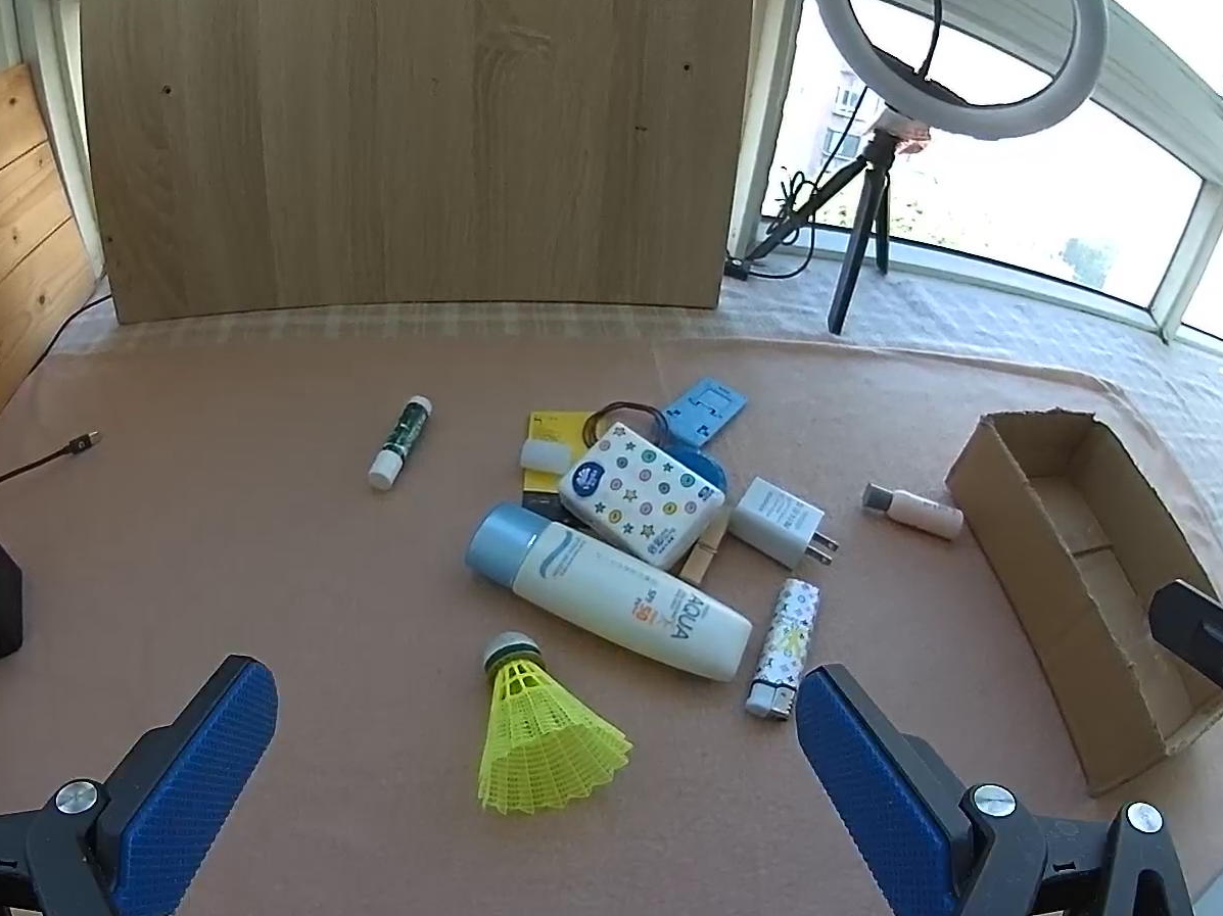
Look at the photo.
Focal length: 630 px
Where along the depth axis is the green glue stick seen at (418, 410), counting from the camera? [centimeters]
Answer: Approx. 39.3 centimeters.
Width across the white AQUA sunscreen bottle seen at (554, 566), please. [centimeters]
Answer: Approx. 4.2 centimeters.
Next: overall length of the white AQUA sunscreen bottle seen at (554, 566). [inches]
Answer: Approx. 5.6 inches.
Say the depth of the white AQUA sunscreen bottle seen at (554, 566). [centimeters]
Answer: Approx. 29.9 centimeters.
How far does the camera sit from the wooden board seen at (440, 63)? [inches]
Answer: Approx. 15.4 inches.
